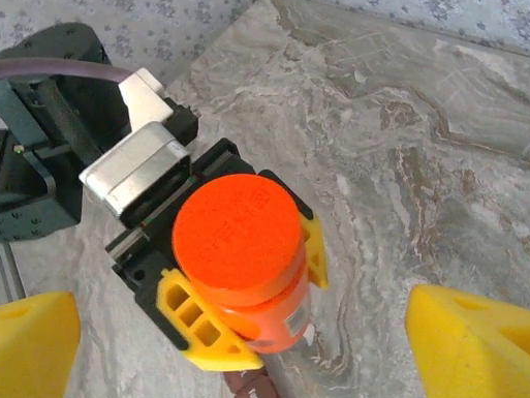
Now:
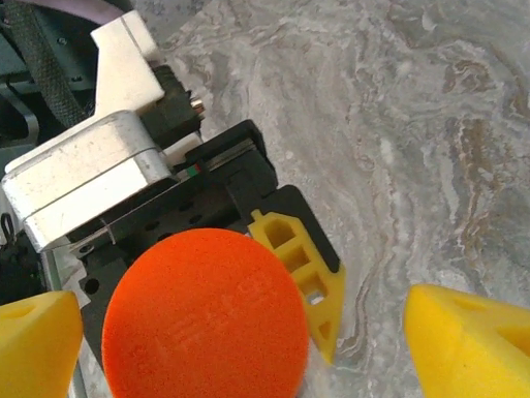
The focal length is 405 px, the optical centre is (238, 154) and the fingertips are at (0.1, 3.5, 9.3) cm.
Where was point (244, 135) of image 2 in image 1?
[224, 148]
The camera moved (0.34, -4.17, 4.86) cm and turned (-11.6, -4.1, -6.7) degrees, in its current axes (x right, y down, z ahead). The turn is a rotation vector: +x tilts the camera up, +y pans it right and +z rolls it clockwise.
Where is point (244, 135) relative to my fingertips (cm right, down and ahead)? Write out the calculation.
Match in image 1: (224, 148)
Lens distortion: small
Corrected for the turn = (224, 148) rotated by (11.6, 4.1, 6.7) degrees = (259, 65)
Disparity in y = 65 − 135 = -70 px
Pixels from centre = 65 − 154 = -89 px
Depth = (focal length × move down − pixels from centre × move ahead) ÷ disparity = (405 × (-4.17) − (-89) × 4.86) ÷ (-70) = (-1688.85 − (-432.54)) ÷ (-70) = -1256.31 ÷ (-70) = 17.9 cm
Right of the camera = (x − centre x) × depth ÷ focal length = (244 − 238) × 17.9 ÷ 405 = 0.3 cm
Down from the camera = (y − centre y) × depth ÷ focal length = (135 − 154) × 17.9 ÷ 405 = -0.8 cm
Offset = (right, down, depth) − fingertips = (0.3, -0.8, 17.9) − (0.1, 3.5, 9.3) = (0.2, -4.3, 8.6) cm
Would closing now pinch that exact spot? no
